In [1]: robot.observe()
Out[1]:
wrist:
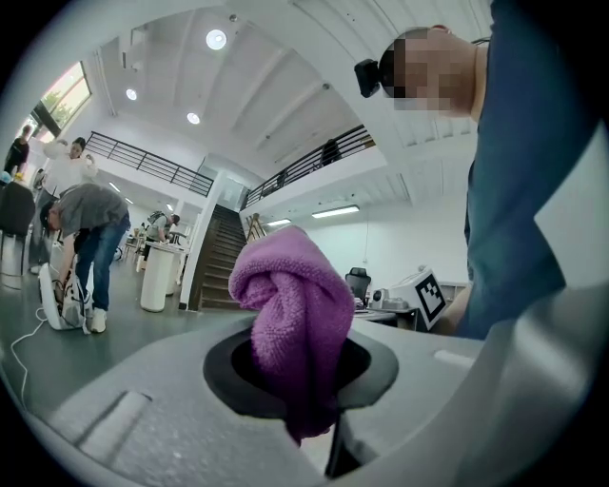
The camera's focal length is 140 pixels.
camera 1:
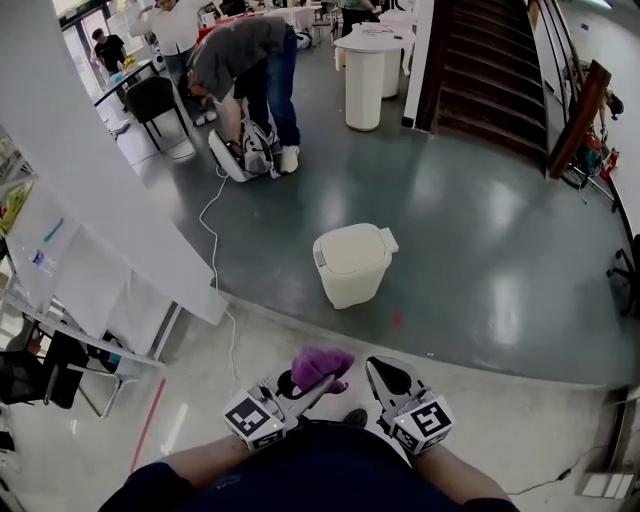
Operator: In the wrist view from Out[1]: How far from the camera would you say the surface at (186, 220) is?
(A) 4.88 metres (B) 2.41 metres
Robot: A
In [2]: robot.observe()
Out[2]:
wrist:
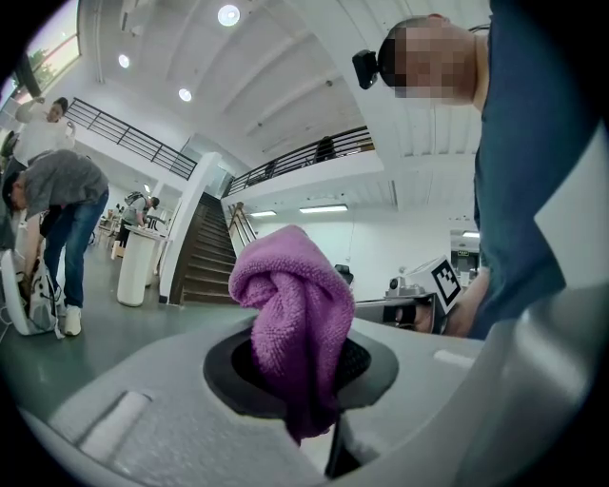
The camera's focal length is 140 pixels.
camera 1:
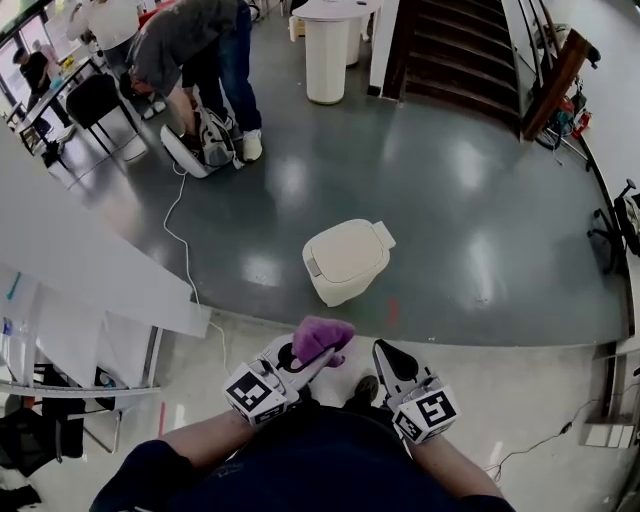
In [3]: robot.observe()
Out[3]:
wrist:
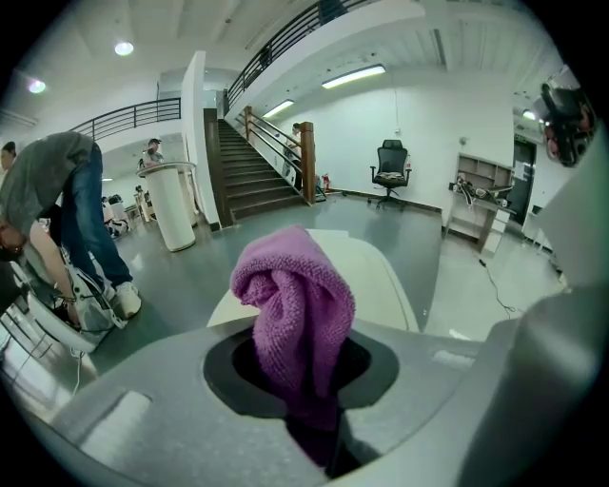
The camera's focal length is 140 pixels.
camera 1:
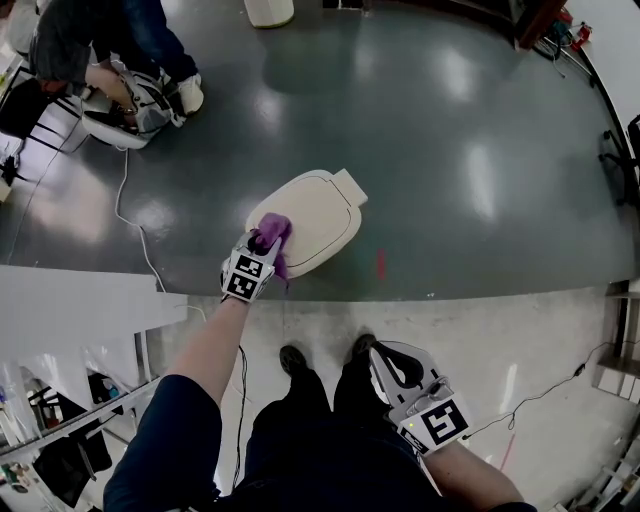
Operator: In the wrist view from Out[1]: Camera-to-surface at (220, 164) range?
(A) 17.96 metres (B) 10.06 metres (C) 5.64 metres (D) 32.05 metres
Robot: C
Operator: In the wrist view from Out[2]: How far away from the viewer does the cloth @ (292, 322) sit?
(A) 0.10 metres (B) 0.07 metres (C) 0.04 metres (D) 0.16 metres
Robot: B
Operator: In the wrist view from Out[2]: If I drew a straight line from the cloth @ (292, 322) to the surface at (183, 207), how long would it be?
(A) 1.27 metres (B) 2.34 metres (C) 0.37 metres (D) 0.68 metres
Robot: B
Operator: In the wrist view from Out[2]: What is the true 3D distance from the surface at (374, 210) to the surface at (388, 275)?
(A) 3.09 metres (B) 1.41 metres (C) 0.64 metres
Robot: B
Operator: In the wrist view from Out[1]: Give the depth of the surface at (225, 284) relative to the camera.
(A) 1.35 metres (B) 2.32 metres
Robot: B
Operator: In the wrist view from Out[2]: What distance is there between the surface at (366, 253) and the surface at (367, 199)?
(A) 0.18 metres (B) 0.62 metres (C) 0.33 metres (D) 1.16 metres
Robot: D
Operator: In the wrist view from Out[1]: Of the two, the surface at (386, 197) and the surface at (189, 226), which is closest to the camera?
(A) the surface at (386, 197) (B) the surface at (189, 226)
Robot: A
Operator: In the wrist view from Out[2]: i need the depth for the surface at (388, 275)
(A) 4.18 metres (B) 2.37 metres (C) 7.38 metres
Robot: B
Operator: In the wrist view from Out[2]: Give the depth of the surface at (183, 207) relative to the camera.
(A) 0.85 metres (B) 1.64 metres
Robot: B
